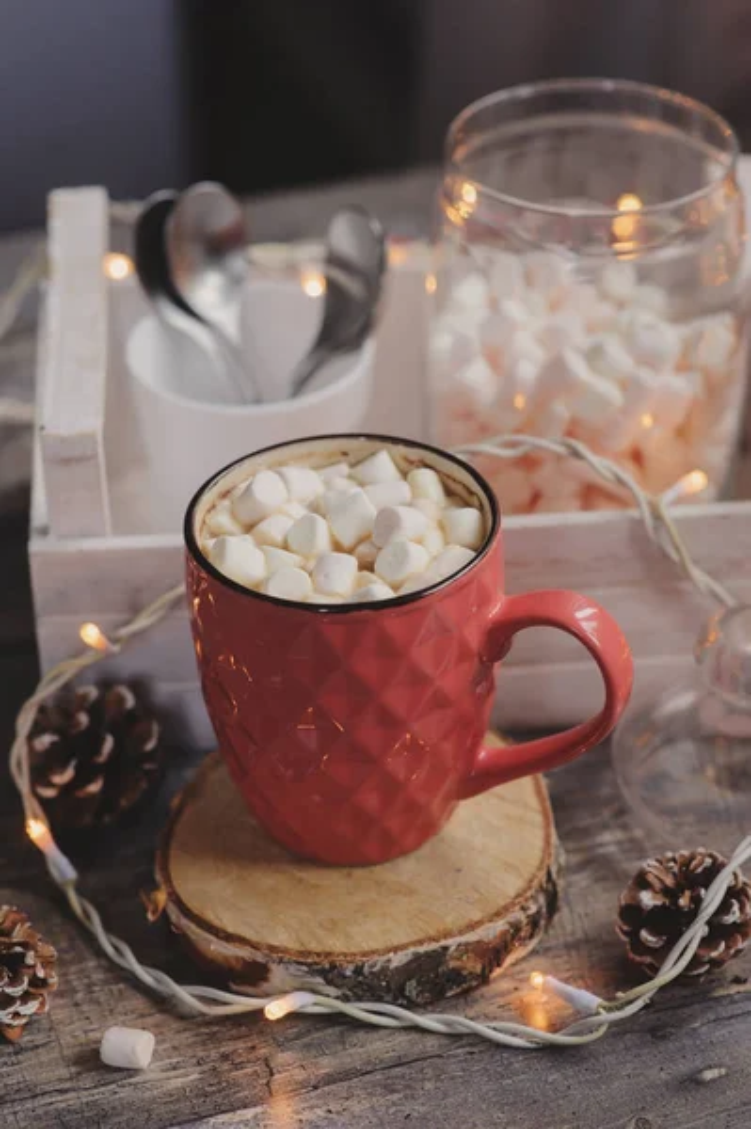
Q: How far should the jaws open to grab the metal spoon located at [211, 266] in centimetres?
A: 2.6
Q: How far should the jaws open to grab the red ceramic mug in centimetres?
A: 11.9
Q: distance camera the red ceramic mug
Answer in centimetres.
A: 61.1
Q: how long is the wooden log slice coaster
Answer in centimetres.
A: 11.3
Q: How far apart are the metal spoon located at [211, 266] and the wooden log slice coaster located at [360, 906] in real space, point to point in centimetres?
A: 25.1
